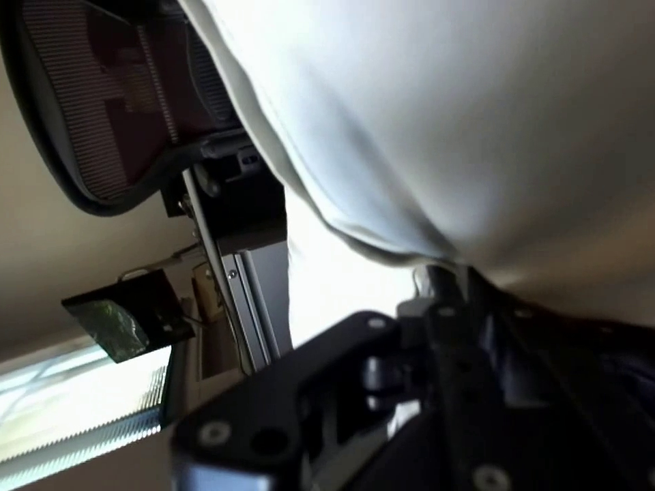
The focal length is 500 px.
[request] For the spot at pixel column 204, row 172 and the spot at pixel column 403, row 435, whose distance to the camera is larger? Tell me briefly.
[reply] The spot at pixel column 204, row 172 is the farther one.
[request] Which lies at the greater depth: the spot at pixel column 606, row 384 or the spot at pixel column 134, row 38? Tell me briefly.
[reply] The spot at pixel column 134, row 38 is the farther one.
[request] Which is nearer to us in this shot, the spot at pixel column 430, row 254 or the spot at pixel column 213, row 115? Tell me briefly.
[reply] I'd say the spot at pixel column 430, row 254.
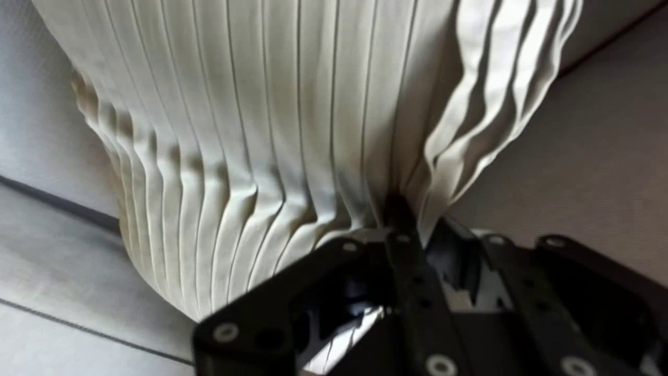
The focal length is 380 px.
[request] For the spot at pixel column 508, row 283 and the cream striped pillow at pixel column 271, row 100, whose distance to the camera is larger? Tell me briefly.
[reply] The cream striped pillow at pixel column 271, row 100 is the farther one.
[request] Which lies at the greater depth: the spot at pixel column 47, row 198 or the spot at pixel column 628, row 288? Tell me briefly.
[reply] The spot at pixel column 47, row 198 is the farther one.
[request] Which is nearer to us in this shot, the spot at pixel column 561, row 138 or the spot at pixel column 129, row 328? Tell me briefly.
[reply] I'd say the spot at pixel column 561, row 138.
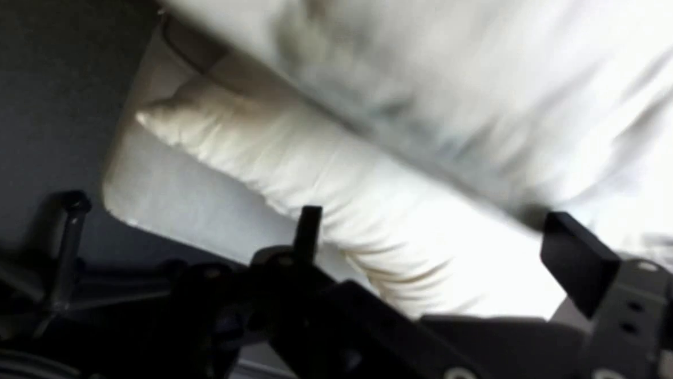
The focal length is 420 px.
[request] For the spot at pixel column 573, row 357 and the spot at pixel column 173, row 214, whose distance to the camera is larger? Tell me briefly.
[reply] The spot at pixel column 173, row 214 is the farther one.
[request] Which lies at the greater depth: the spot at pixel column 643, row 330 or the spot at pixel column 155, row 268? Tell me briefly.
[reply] The spot at pixel column 155, row 268 is the farther one.
